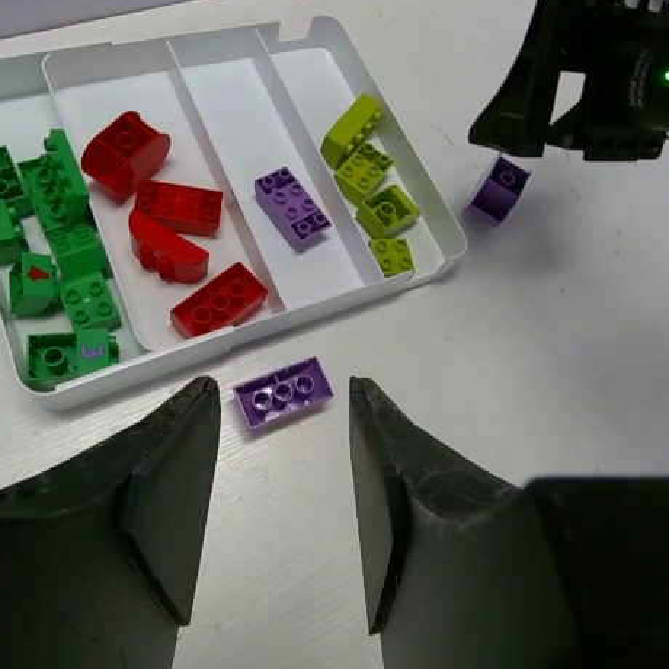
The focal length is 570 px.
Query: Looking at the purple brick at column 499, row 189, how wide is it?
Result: 1.3 in
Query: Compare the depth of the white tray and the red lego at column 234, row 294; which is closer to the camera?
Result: the red lego
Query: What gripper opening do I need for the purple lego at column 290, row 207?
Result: 1.4 in
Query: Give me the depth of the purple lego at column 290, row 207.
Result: 17.5 in
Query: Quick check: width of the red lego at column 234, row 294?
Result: 1.4 in
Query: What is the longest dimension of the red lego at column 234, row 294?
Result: 2.7 in
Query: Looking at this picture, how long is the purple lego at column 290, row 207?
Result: 2.5 in
